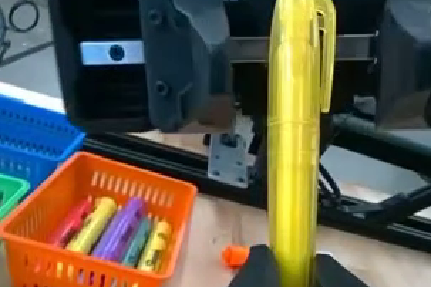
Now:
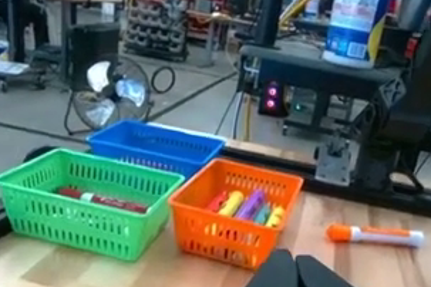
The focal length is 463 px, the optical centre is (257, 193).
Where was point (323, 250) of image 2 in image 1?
[219, 277]
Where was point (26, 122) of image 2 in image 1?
out of view
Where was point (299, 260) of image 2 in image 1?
on the gripper
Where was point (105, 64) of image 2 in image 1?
out of view
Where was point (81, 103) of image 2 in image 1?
out of view
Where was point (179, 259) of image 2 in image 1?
out of view
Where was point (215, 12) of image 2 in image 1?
out of view
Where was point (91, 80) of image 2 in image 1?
out of view
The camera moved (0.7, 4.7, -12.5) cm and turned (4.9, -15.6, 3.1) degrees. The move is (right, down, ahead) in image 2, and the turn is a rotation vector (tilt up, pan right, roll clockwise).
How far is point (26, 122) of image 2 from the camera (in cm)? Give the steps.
Match in image 1: out of view, so can't triangulate
Estimated depth ~ 312.8 cm
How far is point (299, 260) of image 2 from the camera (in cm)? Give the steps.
Match in image 1: it moves with the camera, so can't triangulate
Estimated depth ~ 10.1 cm
